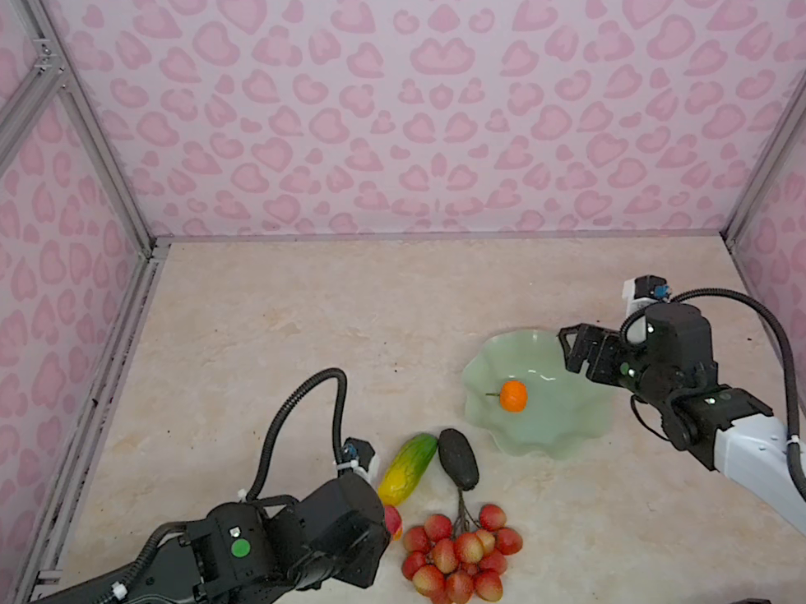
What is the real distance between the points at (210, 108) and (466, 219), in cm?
52.3
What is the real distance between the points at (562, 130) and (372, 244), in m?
0.419
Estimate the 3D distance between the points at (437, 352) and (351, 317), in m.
0.170
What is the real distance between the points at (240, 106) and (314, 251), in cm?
31.2
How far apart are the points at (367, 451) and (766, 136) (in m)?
0.922
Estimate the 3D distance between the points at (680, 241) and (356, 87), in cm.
70.9
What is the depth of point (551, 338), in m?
1.003
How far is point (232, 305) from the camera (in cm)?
113.5
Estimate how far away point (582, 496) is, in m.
0.901
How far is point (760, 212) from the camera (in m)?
1.195
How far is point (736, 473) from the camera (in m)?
0.583
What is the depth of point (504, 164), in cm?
114.4
